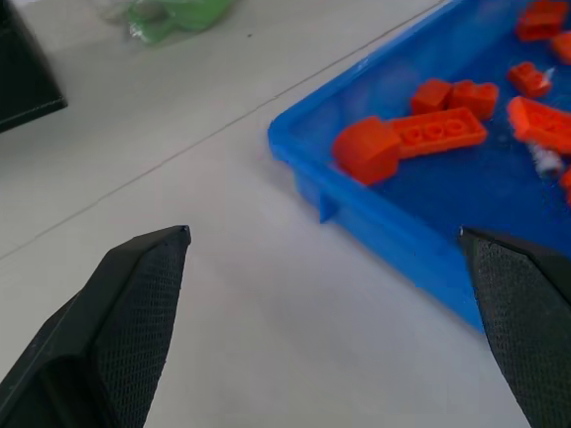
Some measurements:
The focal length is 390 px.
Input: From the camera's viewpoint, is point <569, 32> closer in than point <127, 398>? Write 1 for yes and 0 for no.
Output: 0
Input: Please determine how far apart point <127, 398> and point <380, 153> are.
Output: 0.203 metres
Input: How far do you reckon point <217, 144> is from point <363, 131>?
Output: 0.113 metres
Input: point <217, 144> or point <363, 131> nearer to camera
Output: point <363, 131>
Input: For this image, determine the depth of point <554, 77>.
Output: 0.293 metres
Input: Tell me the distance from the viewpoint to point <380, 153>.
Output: 0.238 metres
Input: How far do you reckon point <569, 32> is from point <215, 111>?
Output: 0.296 metres
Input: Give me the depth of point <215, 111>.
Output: 0.323 metres
